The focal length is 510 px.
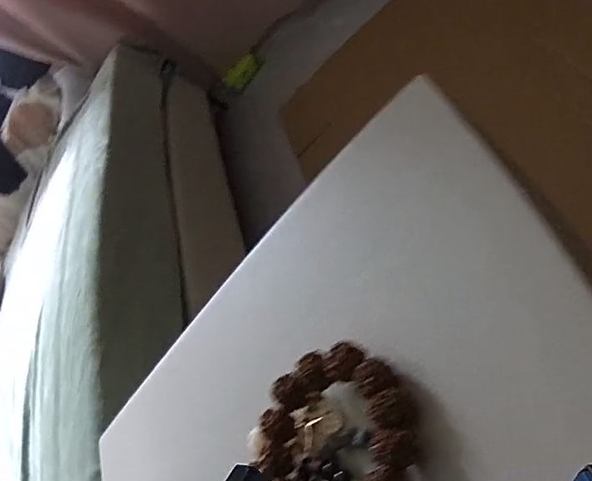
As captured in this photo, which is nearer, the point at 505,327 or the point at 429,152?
the point at 505,327

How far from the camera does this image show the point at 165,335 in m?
0.681

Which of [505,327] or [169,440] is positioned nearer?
[505,327]

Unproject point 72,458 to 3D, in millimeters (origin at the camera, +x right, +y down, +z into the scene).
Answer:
(-272, 231, 517)

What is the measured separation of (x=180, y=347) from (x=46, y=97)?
1.496 m

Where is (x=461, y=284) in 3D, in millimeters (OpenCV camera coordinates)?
(68, 18, 203)

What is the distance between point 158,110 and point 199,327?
99.9 centimetres

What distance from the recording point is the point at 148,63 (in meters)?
1.431

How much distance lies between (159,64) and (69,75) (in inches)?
11.52

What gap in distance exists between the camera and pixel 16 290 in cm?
126.5

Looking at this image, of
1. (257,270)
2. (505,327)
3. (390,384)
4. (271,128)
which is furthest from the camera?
(271,128)

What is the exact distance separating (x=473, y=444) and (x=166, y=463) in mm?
251

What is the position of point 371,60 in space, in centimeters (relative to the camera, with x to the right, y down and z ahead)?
(15.6, -42.0, 113.1)

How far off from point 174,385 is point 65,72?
141.1 centimetres

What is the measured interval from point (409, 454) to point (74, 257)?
2.398 ft

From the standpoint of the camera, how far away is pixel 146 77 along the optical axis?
1.344 meters

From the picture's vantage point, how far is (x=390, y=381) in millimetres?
205

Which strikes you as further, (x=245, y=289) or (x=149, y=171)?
(x=149, y=171)

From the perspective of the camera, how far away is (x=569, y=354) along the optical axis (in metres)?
0.156

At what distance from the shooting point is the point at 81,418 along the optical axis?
1.738ft

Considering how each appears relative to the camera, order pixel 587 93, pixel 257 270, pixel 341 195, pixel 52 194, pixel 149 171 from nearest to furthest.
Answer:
pixel 341 195, pixel 257 270, pixel 587 93, pixel 149 171, pixel 52 194

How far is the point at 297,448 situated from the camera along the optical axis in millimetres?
227

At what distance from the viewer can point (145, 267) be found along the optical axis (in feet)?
2.517
